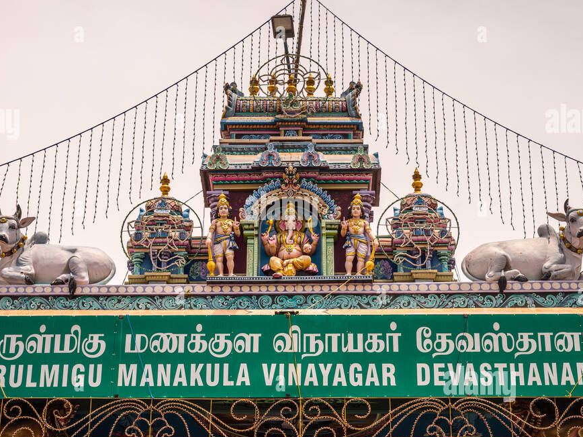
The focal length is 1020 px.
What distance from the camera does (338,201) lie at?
20.7m

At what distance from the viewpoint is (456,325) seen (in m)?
16.7

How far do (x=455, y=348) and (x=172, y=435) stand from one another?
208 inches

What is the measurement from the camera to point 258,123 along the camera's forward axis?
73.3 ft

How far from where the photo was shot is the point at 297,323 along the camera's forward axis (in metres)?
16.7

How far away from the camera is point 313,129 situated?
22.4 meters

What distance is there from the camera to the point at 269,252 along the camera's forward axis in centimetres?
1953

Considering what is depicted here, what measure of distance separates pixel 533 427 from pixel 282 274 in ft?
17.3

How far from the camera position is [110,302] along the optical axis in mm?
17848

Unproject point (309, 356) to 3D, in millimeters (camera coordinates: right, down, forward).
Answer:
(298, 2219, 16475)

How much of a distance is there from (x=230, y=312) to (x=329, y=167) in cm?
454

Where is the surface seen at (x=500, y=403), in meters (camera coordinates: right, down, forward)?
(3.47, 3.07, 17.02)

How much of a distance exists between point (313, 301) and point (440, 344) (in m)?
2.53

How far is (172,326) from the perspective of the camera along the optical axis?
54.9 feet

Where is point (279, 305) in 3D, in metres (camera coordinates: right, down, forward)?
(-0.22, 1.52, 17.99)

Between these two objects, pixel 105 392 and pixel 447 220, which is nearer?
pixel 105 392

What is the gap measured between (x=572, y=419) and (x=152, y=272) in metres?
7.99

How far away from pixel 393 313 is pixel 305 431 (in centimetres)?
268

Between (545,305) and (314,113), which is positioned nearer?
(545,305)

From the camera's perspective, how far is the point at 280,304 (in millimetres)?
17986

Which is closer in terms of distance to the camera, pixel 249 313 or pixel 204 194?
pixel 249 313
